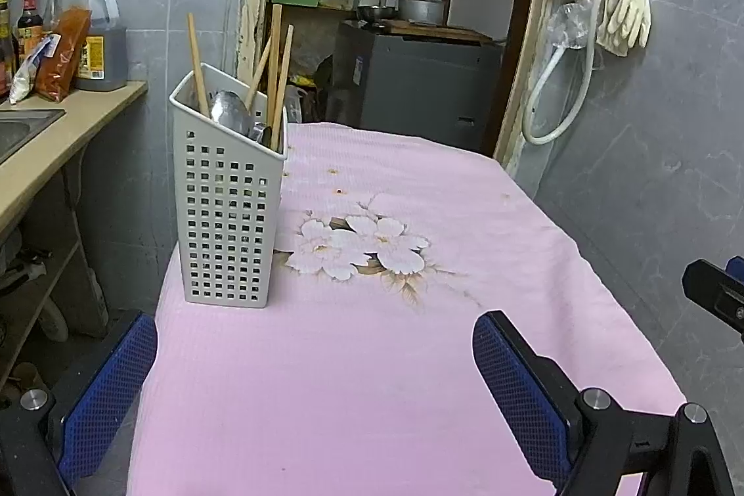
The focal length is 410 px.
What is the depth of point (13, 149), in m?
0.48
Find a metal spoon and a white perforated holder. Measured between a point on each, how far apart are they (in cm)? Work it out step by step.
Metal spoon: pixel (232, 113), depth ≈ 32.8 cm
White perforated holder: pixel (227, 198), depth ≈ 26.5 cm
Difference in the image plane ≈ 7.2 cm
Depth difference = 32.8 - 26.5 = 6.3 cm
Straight-line distance = √(difference in the image plane² + depth difference²) = √(7.2² + 6.3²) = 9.6 cm
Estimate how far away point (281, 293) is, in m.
0.34
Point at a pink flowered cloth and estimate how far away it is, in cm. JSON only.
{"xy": [375, 401], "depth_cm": 25.4}
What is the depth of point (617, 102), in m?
0.72
